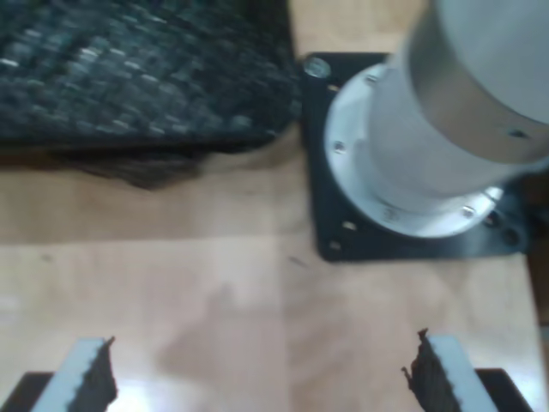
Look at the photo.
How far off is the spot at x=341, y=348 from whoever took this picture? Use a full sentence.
The distance between the lens and the spot at x=341, y=348 is 33.3 cm.
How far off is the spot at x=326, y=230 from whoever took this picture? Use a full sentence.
The distance between the lens and the spot at x=326, y=230 is 34.2 cm.
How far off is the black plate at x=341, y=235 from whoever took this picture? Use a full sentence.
The distance between the lens and the black plate at x=341, y=235 is 34.4 cm.
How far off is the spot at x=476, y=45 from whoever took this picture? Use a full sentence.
The distance between the lens and the spot at x=476, y=45 is 19.3 cm.
